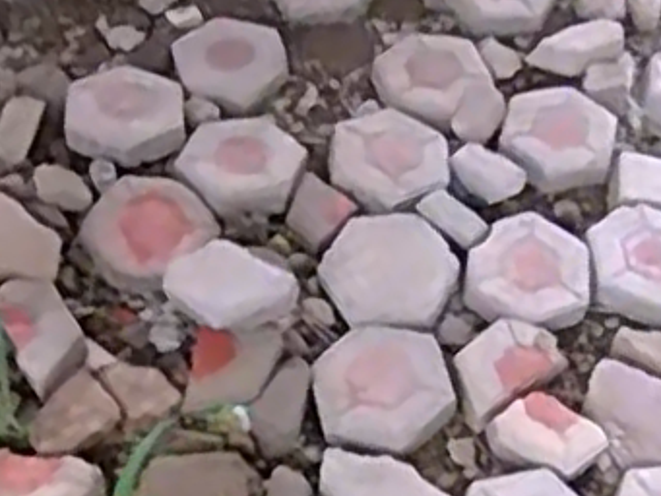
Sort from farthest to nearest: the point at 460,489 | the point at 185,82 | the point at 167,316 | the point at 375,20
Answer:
the point at 375,20 → the point at 185,82 → the point at 167,316 → the point at 460,489

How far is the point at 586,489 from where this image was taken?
5.332 feet

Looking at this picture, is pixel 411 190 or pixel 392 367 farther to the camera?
pixel 411 190

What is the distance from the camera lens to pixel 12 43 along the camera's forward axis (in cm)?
219.0

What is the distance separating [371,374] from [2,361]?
1.789 ft

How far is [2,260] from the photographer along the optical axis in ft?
5.892

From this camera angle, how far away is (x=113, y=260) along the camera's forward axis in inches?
73.05

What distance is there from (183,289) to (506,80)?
0.770 meters

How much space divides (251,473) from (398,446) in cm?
22.4

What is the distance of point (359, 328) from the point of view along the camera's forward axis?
178.1 cm

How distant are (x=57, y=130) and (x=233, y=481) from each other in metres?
0.737

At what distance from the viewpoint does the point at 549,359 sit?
1755 millimetres

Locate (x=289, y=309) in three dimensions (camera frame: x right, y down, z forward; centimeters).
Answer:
(-6.3, 9.4, 174.5)

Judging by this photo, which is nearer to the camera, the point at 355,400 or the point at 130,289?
the point at 355,400

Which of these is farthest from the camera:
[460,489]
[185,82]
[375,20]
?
[375,20]

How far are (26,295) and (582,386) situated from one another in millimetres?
871

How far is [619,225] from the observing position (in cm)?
190.7

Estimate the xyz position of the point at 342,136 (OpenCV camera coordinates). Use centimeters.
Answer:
(2.1, -19.9, 202.0)

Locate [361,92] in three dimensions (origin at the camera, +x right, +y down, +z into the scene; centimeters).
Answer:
(5.9, -29.5, 214.3)

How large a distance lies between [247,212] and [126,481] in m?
0.584

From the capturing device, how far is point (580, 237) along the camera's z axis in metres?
1.900

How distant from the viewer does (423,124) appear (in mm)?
2018

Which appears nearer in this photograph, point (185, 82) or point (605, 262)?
point (605, 262)
